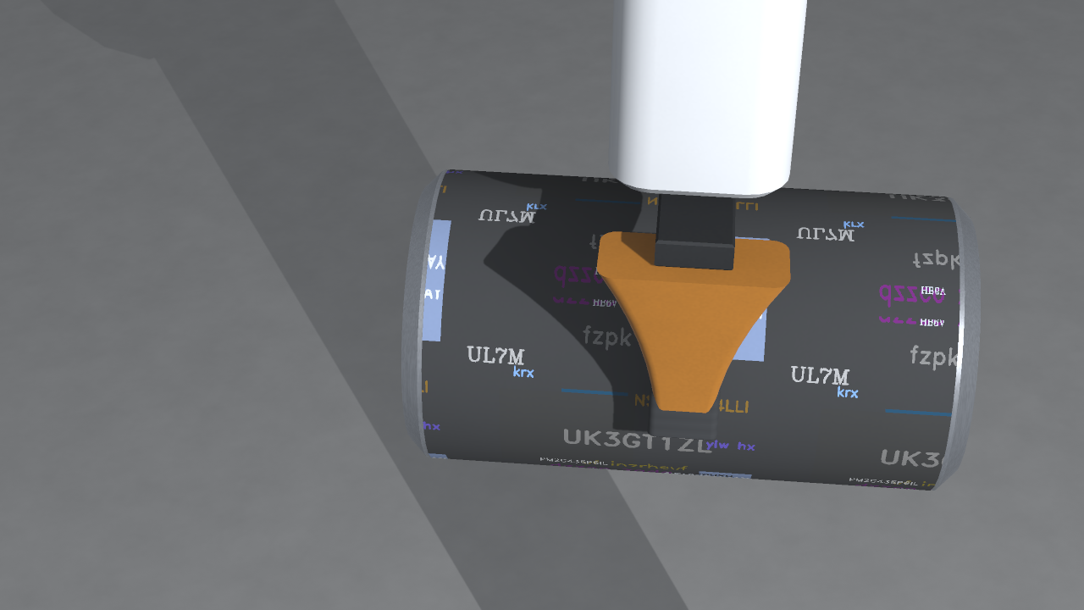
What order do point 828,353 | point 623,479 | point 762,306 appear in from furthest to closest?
point 623,479 → point 828,353 → point 762,306

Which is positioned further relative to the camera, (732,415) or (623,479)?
(623,479)

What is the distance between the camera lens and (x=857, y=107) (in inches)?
110.18

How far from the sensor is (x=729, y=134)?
359 mm

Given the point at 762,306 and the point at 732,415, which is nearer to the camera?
the point at 762,306

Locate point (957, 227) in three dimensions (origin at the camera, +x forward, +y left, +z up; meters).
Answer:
(0.401, -0.089, 0.017)

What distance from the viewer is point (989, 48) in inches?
115.38

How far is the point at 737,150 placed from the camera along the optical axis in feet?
1.184

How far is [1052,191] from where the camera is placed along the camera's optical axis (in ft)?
8.454

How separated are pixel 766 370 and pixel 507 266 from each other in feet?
0.193

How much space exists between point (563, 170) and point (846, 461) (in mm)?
2297

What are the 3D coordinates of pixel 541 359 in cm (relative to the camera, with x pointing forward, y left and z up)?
(39.6, 0.0, -1.2)

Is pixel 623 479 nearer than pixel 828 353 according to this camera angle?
No

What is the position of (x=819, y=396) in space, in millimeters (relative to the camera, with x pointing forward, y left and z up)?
(394, -58, -19)

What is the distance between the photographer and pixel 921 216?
0.404 meters

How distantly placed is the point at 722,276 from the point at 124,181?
2.460 metres

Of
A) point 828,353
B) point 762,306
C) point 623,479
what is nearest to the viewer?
point 762,306

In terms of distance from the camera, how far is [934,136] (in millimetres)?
2715

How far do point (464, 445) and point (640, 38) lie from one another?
0.355ft

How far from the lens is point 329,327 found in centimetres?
239.5

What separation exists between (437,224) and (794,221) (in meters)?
0.077

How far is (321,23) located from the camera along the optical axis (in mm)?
3126

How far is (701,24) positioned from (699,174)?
0.032m
